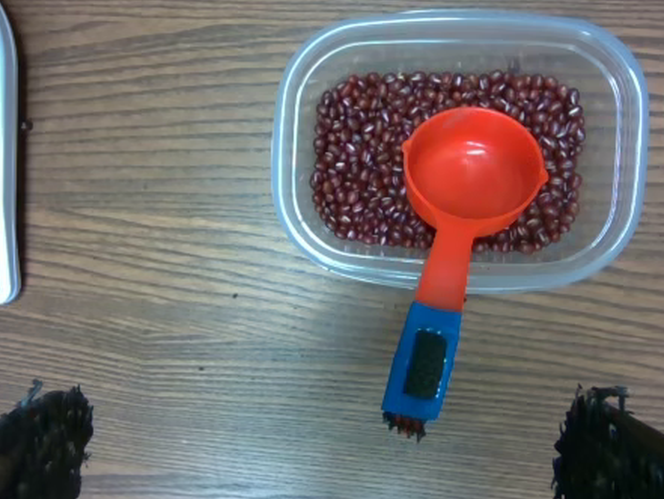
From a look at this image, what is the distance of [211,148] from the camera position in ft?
0.978

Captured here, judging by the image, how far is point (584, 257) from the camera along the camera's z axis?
0.689 ft

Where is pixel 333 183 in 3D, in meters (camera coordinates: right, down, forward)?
(0.001, -0.035, 0.256)

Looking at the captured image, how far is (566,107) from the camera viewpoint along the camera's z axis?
0.235m

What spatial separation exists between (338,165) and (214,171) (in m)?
0.086

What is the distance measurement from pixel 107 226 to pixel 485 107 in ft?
0.773

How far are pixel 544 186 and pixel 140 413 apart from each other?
0.275 meters

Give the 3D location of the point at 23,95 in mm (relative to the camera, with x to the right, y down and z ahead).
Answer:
(-200, -99, 311)

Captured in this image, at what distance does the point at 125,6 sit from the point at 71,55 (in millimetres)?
47

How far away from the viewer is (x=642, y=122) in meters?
0.200

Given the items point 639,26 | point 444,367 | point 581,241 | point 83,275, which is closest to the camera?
point 444,367

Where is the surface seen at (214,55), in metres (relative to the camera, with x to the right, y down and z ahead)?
(-0.072, -0.119, 0.295)

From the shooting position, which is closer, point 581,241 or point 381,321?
point 581,241

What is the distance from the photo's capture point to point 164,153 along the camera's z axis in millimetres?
302

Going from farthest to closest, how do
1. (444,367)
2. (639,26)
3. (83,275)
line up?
(83,275)
(639,26)
(444,367)

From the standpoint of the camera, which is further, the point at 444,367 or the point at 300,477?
the point at 300,477

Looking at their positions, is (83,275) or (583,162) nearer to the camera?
(583,162)

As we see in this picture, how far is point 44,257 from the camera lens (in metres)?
0.315

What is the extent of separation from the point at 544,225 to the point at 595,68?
74mm

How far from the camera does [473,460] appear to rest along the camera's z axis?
29.0 centimetres

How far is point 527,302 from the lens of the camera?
28.1 centimetres

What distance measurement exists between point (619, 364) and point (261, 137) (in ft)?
0.805

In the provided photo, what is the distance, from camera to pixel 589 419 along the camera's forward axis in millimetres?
88
